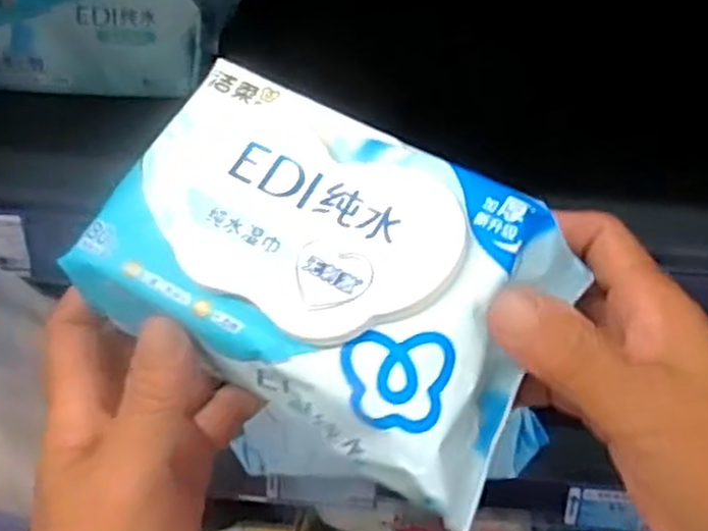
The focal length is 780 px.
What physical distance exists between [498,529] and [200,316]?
0.459m

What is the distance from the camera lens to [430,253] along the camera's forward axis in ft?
0.877

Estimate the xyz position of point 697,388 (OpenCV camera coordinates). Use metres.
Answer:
(0.116, 0.041, 0.261)

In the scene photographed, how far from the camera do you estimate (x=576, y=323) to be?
259 mm

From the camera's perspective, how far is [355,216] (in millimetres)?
276

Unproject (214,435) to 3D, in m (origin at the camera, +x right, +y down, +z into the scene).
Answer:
(-0.060, 0.073, 0.363)

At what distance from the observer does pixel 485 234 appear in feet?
0.907

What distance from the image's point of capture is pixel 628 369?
0.258 meters

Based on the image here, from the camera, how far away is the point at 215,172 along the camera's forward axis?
0.960 feet

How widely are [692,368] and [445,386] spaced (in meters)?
0.086

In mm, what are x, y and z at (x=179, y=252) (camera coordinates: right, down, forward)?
(-60, -6, 282)

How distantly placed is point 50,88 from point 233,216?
12.87 inches

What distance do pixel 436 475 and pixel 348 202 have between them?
96 mm

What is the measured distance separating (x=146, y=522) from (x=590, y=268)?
0.625ft

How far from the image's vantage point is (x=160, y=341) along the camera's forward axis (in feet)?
0.998

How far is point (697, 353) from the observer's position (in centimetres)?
26.8

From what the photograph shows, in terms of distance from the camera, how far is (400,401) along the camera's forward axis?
0.260 metres
